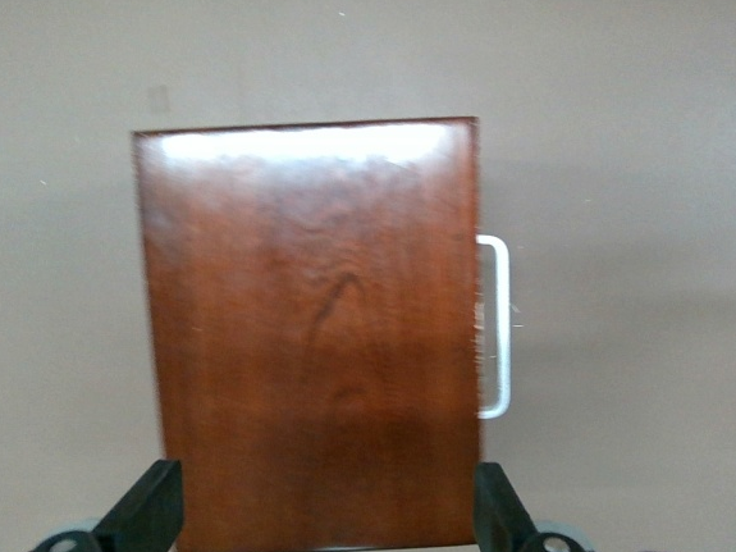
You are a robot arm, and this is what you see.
The box at x=311, y=332 to the handle at x=503, y=327, how far? A rough figure will do. Write numbers in words. -> two hundred ninety-seven millimetres
How far does the camera sit from the handle at x=503, y=327? A rough figure will do. Write numbers in words. -> five hundred ninety-six millimetres
what is distance of the box at x=311, y=332 to the camera
A rough figure will do. Write numbers in words. -> three hundred eighty-two millimetres
Please tell me whether the surface at x=437, y=288 or the surface at x=568, y=108 is farther from the camera. -> the surface at x=568, y=108
